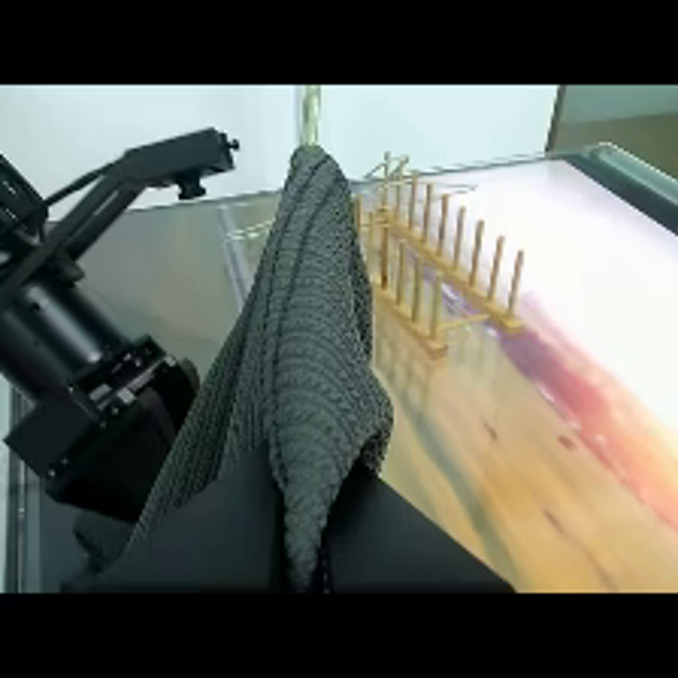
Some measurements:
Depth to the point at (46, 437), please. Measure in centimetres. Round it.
36 cm
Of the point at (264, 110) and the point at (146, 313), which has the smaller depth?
the point at (146, 313)
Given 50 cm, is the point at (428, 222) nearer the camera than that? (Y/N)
N
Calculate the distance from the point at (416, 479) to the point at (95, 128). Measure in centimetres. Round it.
80 cm
